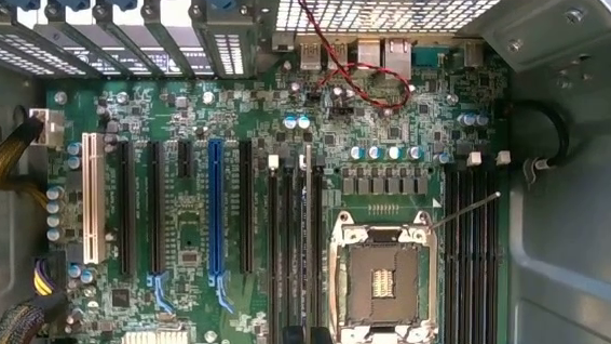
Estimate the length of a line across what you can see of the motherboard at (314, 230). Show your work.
Actual size ≈ 31.8 cm
Edges: (50, 244), (505, 220)
Apparent size = √((505 - 50)² + (244 - 220)²) = 456 px
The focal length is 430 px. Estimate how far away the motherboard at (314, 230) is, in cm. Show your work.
Distance = focal length · actual size / apparent size = 430 · 31.8 / 456 = 30.0 cm
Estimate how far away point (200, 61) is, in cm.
25.1
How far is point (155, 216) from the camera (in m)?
0.283
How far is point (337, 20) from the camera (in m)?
0.237
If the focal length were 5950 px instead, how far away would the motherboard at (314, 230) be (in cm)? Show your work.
Distance = focal length · actual size / apparent size = 5950 · 31.8 / 456 = 414.9 cm
